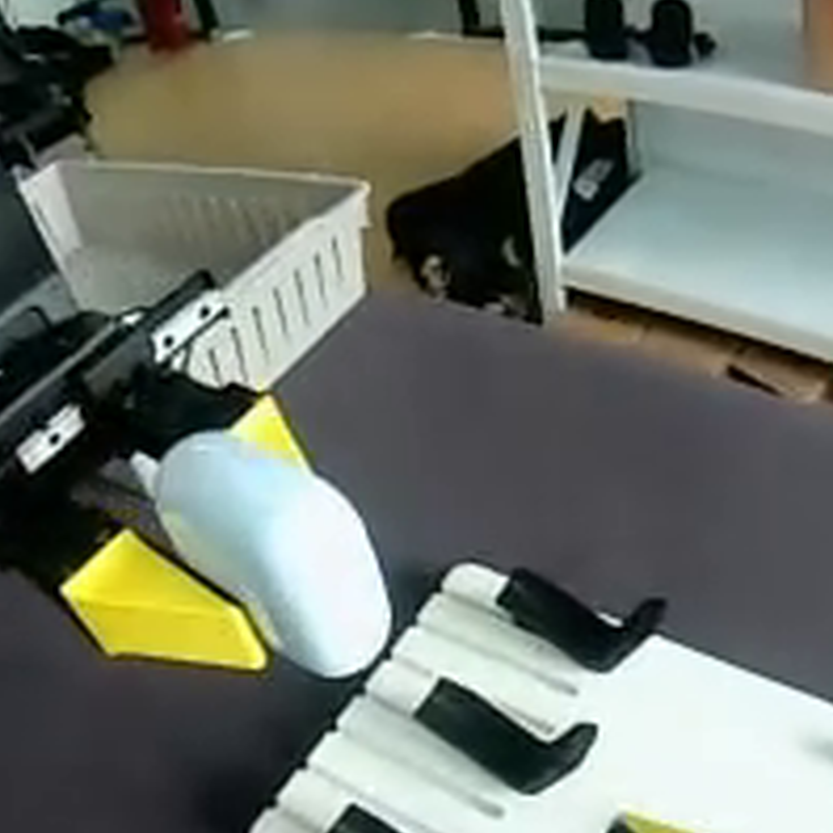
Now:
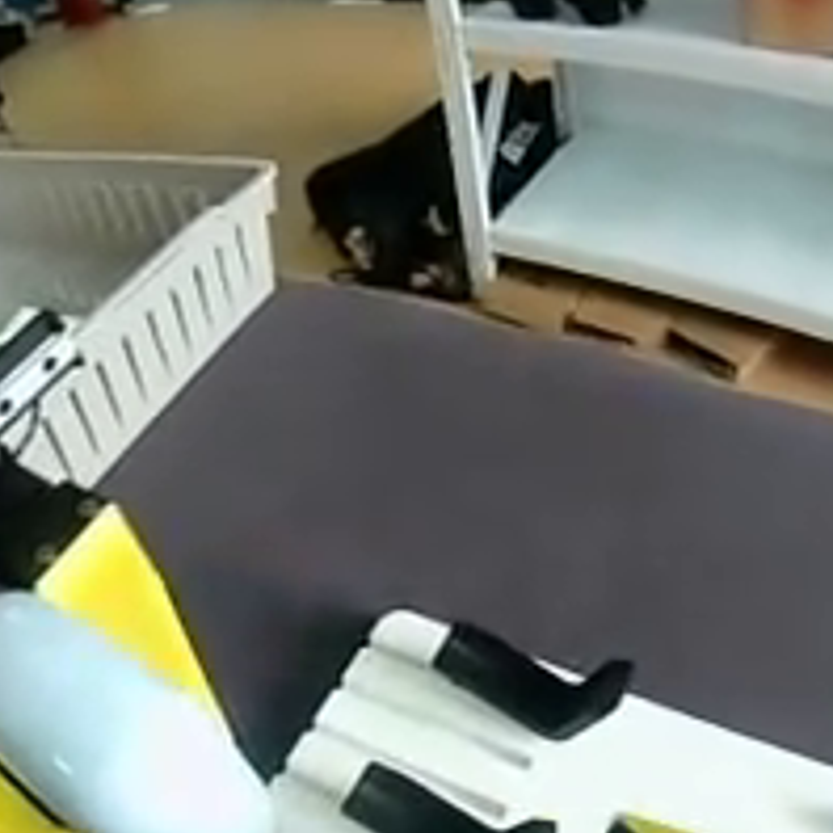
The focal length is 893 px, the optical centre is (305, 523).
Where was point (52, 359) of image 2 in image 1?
[206, 308]
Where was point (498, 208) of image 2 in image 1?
[570, 242]
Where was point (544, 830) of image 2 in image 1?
[587, 733]
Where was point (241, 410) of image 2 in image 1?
[332, 397]
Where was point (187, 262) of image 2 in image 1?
[289, 265]
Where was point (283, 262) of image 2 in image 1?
[373, 274]
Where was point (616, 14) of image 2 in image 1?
[686, 56]
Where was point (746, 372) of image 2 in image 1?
[801, 402]
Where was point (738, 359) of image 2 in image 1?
[795, 394]
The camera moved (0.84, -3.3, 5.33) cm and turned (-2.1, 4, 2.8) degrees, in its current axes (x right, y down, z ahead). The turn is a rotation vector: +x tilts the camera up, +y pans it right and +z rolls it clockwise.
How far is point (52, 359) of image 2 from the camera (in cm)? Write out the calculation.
In image 1: (206, 308)
Lens distortion: too large to triangulate
Depth by eye ≈ 20.3 cm
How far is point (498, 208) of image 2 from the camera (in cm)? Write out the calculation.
In image 1: (570, 242)
Lens distortion: too large to triangulate
Depth by eye ≈ 164.9 cm
